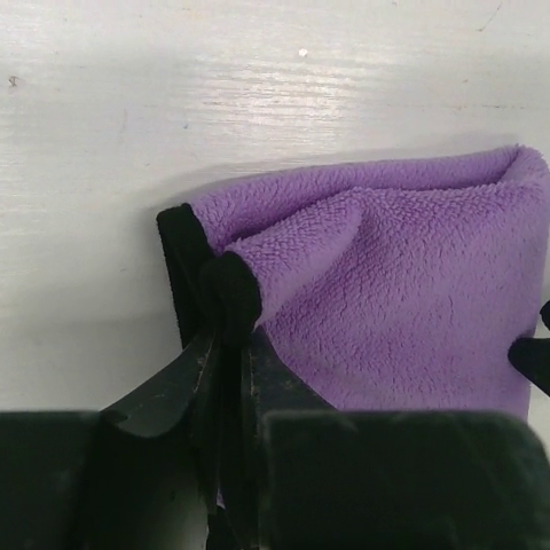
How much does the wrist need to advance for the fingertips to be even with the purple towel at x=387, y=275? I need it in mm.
12 millimetres forward.
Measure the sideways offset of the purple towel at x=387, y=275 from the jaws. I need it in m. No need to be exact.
Roughly 0.05 metres to the right for the purple towel at x=387, y=275.
